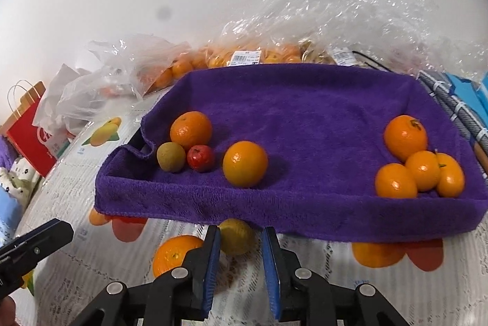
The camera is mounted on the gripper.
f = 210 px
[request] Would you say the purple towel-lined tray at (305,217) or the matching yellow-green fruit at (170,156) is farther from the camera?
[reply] the matching yellow-green fruit
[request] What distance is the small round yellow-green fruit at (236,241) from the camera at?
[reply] 12.3 centimeters
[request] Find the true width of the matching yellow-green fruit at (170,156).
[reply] 2.7 centimeters
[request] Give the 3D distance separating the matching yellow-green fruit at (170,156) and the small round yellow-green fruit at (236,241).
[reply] 9.7 centimeters
